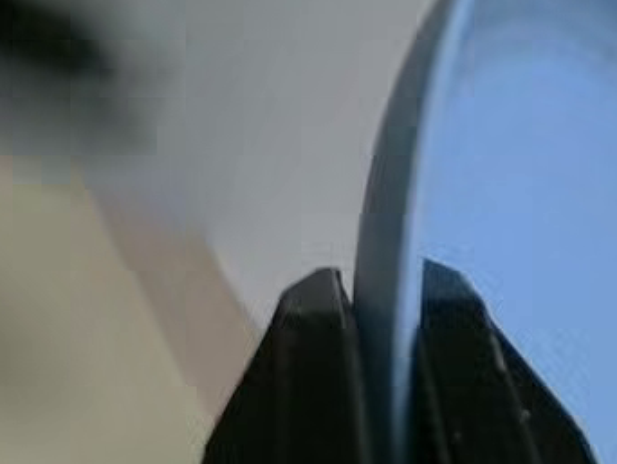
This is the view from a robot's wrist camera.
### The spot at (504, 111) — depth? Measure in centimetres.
13.3 centimetres

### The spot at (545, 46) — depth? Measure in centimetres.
14.2 centimetres

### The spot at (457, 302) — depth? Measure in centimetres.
7.7 centimetres

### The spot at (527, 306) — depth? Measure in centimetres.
13.4 centimetres

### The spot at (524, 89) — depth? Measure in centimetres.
13.7 centimetres

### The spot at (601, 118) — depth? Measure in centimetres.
15.9 centimetres

